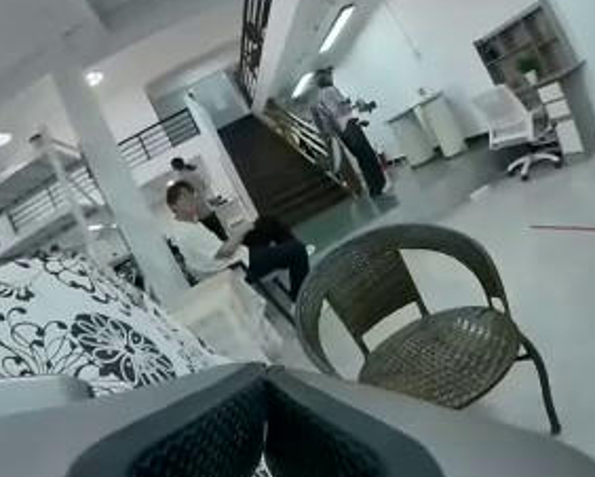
Which is closer: the surface at (471,148), the wicker chair at (439,336)? Return JSON.
Answer: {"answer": "wicker chair at (439,336)"}
For this image, determine the depth of the surface at (281,357). Give it in m. Return JSON.
Answer: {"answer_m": 1.86}
How far from the camera would you say the surface at (526,96) is, in m? Return JSON.
Answer: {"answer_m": 2.24}
What's the camera's distance to the surface at (91,119), in m? Return JSON.
Answer: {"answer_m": 2.05}
Camera distance of the surface at (456,393), in m? Return JSON.
Answer: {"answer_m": 0.60}
So is the surface at (34,241) further from the camera than 2.9 metres, would you say? Return JSON.
Answer: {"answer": false}
